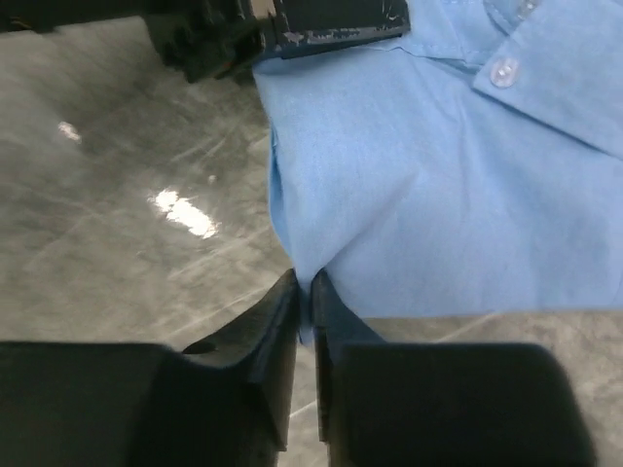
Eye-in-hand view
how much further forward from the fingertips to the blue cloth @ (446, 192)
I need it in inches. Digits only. 1.8
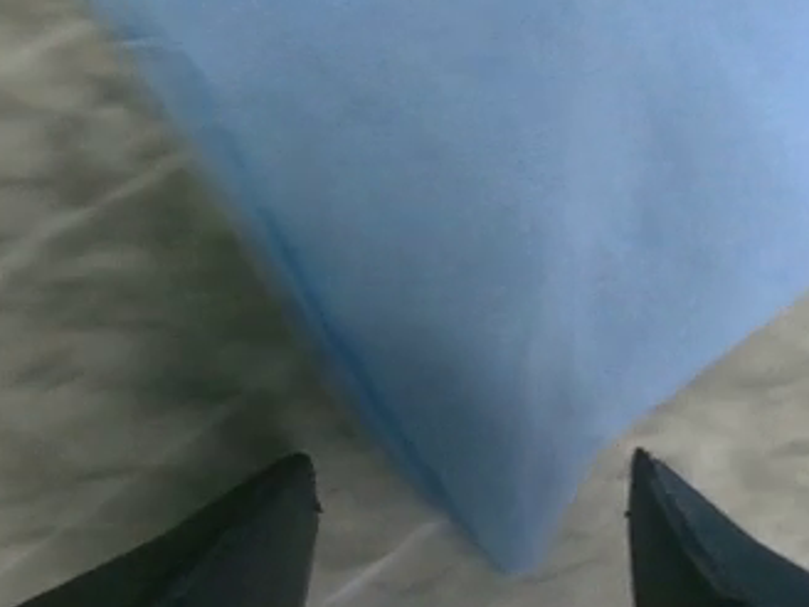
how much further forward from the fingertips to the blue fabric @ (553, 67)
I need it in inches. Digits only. 1.8
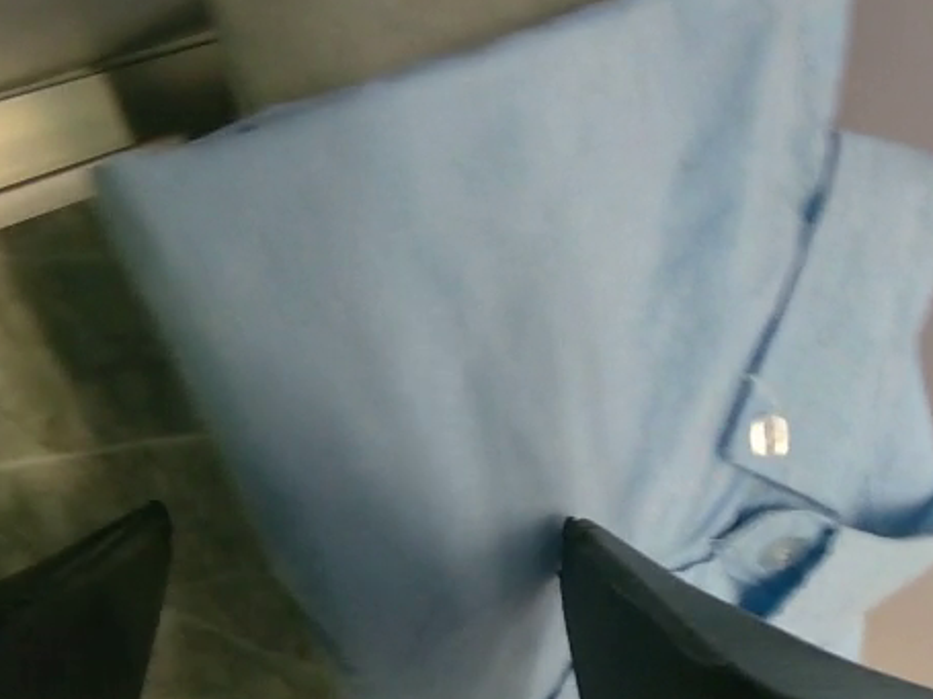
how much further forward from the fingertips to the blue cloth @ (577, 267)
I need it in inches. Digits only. 1.7
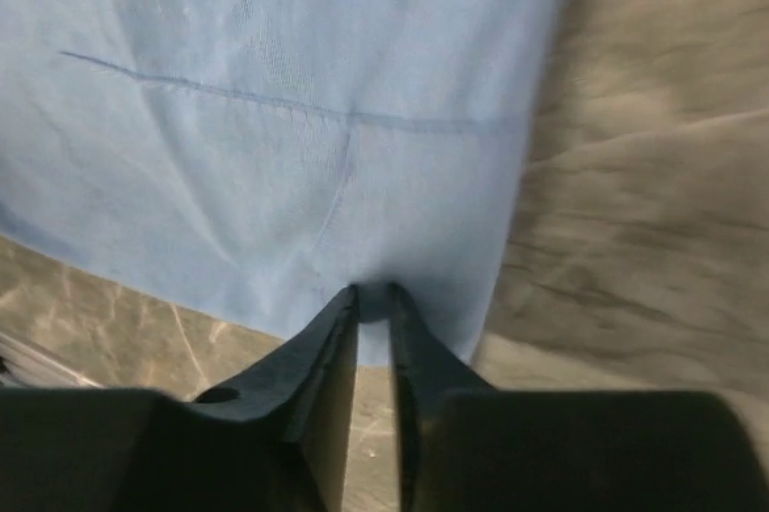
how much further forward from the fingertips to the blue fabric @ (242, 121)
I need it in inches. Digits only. 1.1
